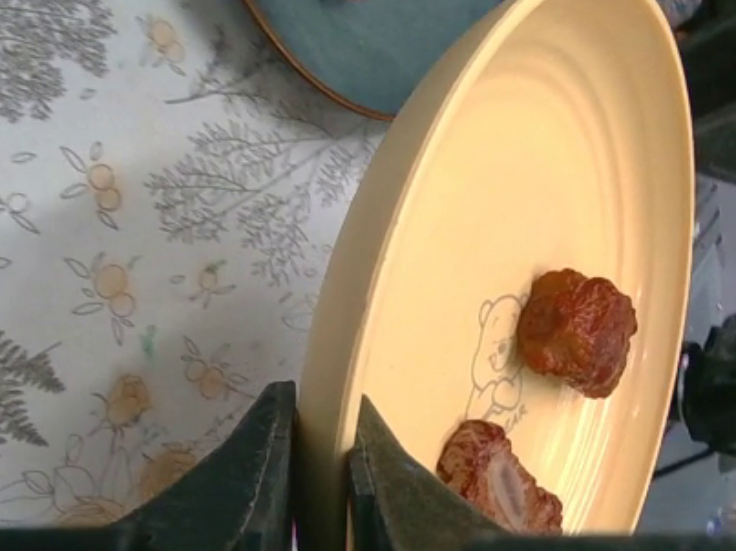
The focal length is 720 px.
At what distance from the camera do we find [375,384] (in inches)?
6.09

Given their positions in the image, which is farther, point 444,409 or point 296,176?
point 296,176

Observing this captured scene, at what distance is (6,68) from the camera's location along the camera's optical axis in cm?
22.3

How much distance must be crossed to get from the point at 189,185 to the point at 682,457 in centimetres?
62.1

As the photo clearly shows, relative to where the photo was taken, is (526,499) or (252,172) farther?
(252,172)

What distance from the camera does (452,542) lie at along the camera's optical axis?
72mm

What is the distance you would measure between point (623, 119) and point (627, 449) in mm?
117

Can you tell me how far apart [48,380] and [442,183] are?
152mm

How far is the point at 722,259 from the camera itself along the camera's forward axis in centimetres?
79.6

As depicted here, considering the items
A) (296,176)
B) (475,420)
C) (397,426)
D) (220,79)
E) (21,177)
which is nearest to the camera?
(397,426)

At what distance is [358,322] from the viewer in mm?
109

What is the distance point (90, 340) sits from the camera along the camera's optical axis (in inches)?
9.66

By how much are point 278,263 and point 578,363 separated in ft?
0.493

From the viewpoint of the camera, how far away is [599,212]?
0.238 m

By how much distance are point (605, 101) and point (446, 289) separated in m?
0.084

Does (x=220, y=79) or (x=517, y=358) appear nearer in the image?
(x=517, y=358)

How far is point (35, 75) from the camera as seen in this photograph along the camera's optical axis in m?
0.230

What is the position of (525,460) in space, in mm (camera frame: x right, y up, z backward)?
(49, -58, -225)

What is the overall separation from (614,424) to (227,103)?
0.634 feet

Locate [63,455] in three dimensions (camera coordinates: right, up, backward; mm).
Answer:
(-105, -62, -237)

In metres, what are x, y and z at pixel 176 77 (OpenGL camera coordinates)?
(-0.073, 0.075, -0.271)

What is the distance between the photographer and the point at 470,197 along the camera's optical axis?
7.03 inches

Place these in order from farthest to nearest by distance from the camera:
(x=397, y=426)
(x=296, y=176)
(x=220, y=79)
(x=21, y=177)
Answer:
(x=296, y=176) > (x=220, y=79) > (x=21, y=177) > (x=397, y=426)
